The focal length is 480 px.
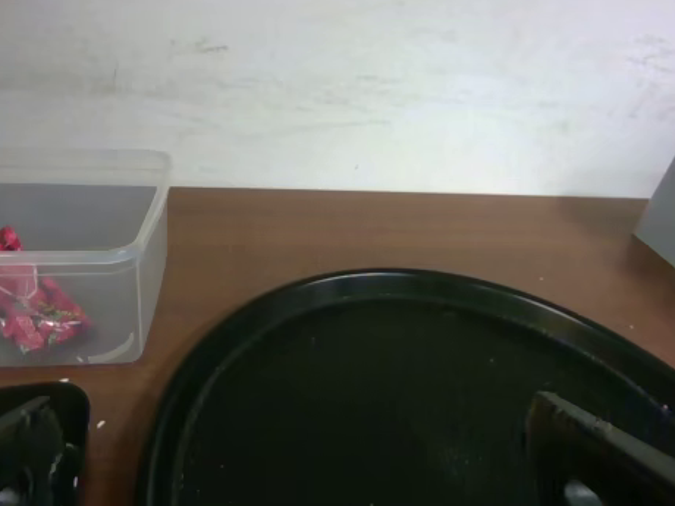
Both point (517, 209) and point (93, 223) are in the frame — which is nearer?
point (93, 223)

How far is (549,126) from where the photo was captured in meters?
0.64

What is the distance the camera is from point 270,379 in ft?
1.08

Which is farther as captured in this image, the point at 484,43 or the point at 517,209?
the point at 517,209

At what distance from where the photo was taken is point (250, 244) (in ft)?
1.62

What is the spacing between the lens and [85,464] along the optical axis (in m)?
0.26

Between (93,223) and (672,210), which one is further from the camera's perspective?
(672,210)

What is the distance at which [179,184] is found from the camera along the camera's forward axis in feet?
1.98

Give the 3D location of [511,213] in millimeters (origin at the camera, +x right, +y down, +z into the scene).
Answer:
(220, -50, 626)

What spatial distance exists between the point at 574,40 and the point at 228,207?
46.3 cm

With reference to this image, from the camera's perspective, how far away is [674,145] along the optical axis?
2.236ft

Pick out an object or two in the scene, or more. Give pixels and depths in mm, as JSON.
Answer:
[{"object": "tub", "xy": [91, 238], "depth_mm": 444}, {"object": "wrapper", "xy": [25, 304], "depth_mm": 277}]

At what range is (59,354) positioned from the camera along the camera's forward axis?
12.27 inches

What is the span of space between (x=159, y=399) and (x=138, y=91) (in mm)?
389

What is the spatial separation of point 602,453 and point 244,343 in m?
0.30

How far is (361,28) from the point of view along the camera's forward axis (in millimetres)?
549

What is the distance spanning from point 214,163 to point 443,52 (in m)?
0.31

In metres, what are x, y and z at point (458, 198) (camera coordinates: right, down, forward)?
(0.160, -0.073, 0.653)
